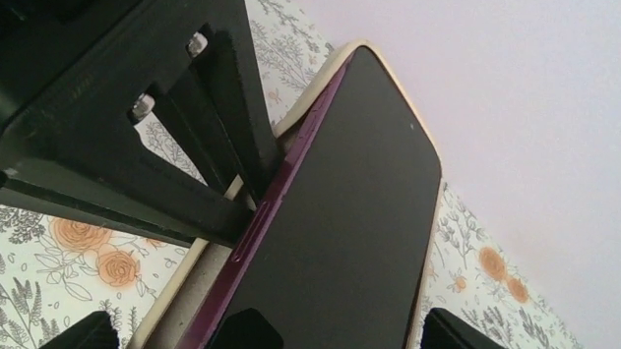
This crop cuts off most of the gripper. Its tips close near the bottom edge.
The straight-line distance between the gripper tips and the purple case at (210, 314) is 1.8 centimetres.
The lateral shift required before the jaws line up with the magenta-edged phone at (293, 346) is 0.5 centimetres to the right.
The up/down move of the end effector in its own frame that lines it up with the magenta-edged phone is 0.4 centimetres down.
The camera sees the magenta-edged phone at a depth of 9.8 centimetres.
